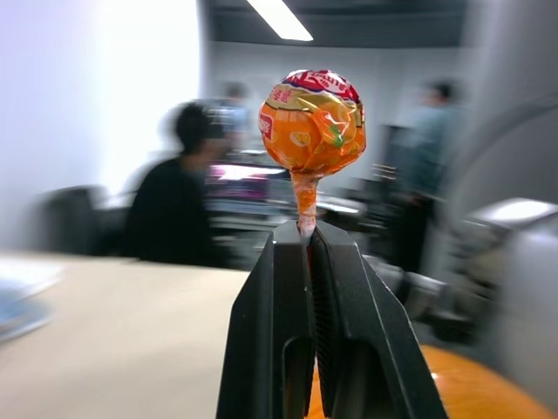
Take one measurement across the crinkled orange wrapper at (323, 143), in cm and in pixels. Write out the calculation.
Physical span ≈ 2.7 cm
Endpoints: (278, 162), (365, 127)
Span in pixels = √((365 − 278)² + (162 − 127)²) = 94 px
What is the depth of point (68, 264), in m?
0.715
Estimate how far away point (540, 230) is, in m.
0.277
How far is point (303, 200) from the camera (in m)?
0.099
